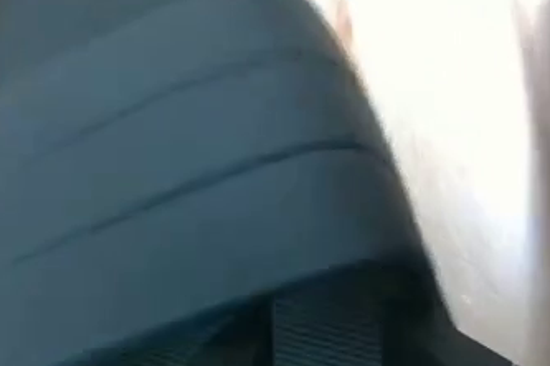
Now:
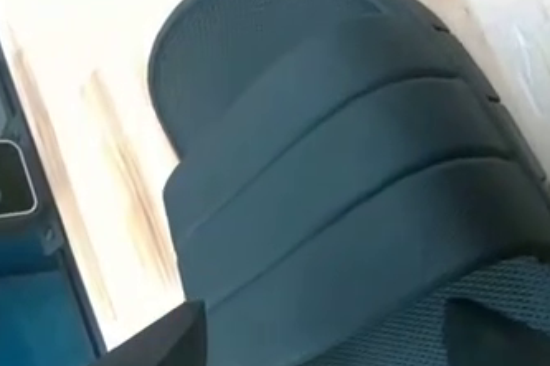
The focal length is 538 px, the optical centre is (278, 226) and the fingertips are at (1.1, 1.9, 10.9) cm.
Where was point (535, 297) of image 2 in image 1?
[355, 341]
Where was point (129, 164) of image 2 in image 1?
out of view
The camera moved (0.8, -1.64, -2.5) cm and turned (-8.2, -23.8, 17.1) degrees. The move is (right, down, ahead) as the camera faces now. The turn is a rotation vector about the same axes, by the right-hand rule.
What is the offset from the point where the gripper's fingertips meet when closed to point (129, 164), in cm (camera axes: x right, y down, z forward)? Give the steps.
Match in image 1: out of view, so can't triangulate
Estimated depth ~ 24.3 cm
Right of the camera = (x - centre x) * depth / focal length = (129 - 278) * 24.3 / 538 = -6.7 cm
Down from the camera = (y - centre y) * depth / focal length = (164 - 226) * 24.3 / 538 = -2.8 cm
From the fingertips = (right, down, depth) - fingertips = (-6.7, -2.8, 24.3) - (1.1, 1.9, 10.9) = (-7.8, -4.7, 13.4) cm
Between the fingers? no
